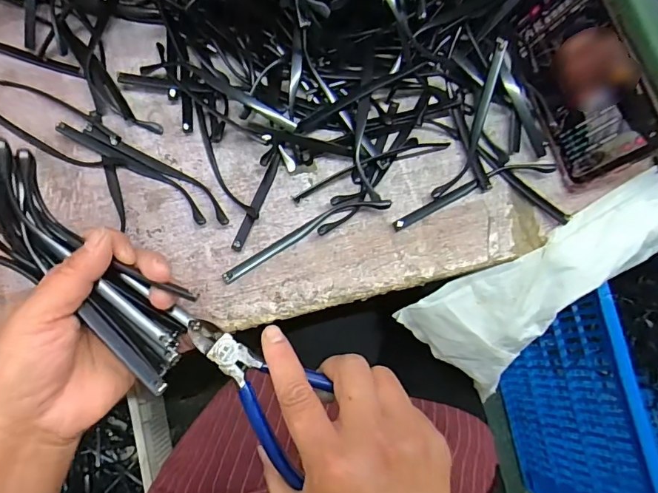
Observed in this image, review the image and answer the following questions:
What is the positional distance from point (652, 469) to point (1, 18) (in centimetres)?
95.6

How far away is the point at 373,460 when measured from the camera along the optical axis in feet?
0.724

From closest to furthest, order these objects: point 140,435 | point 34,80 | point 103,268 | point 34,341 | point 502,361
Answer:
point 34,341, point 103,268, point 34,80, point 502,361, point 140,435

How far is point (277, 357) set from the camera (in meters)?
0.251

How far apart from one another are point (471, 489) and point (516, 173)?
11.65 inches

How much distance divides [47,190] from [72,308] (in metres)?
0.167

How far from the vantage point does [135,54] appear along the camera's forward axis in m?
0.381

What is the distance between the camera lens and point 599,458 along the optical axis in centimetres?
82.8

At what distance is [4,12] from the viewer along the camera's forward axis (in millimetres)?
374

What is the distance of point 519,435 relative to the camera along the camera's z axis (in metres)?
1.059

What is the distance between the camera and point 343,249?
36.5cm

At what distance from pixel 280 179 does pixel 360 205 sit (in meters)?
0.067

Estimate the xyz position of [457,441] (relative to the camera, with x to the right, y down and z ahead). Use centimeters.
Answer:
(12.6, 19.4, 47.3)

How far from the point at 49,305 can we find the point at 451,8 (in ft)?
1.169

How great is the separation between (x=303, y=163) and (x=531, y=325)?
0.794ft

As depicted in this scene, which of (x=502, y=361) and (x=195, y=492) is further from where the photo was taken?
(x=502, y=361)

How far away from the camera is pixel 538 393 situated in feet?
3.235

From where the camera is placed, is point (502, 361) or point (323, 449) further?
point (502, 361)

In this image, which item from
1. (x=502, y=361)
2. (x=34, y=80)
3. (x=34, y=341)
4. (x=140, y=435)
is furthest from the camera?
(x=140, y=435)

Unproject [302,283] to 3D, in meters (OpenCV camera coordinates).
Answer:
(-0.021, 0.028, 0.353)

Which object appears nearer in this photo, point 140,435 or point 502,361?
point 502,361

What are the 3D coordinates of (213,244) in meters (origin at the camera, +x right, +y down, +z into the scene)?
(-0.090, -0.002, 0.350)

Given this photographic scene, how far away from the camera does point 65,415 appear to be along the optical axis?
0.221m
